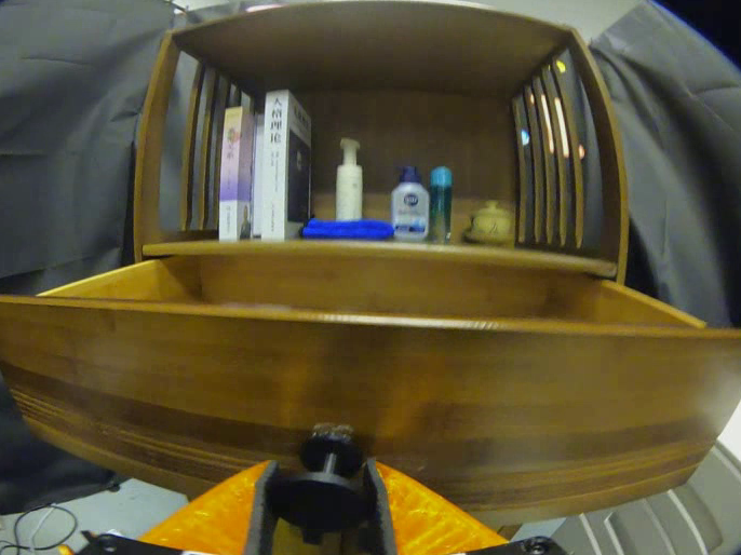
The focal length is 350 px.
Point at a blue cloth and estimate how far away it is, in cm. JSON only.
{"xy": [348, 231], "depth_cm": 49.9}
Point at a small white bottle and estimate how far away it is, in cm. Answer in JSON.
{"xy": [408, 204], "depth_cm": 51.8}
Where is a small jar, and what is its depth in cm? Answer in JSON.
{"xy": [490, 225], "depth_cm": 50.9}
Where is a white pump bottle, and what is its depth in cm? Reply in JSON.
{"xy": [348, 180], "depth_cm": 53.1}
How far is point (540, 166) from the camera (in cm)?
45.4
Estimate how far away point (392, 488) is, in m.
0.114
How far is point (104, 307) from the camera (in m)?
0.144
